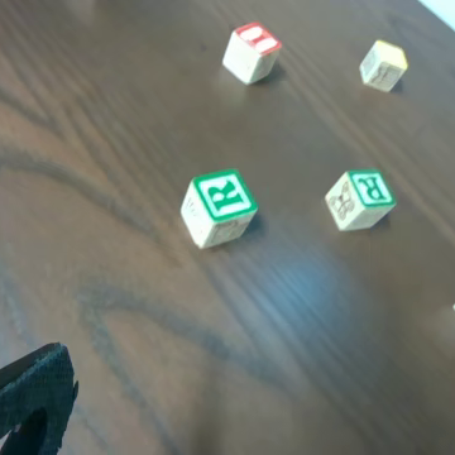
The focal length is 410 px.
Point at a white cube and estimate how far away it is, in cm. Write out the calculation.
Pixel: (253, 46)
Endpoints: (231, 35), (270, 70)
Apparent span = sqrt((270 - 231)^2 + (70 - 35)^2) = 52 px
Actual span ≈ 3.9 cm
Distance = focal length * actual span / apparent span = 410 * 3.9 / 52 = 30.8 cm
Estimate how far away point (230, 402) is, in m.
0.199
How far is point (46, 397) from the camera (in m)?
0.088
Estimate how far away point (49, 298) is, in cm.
19.3
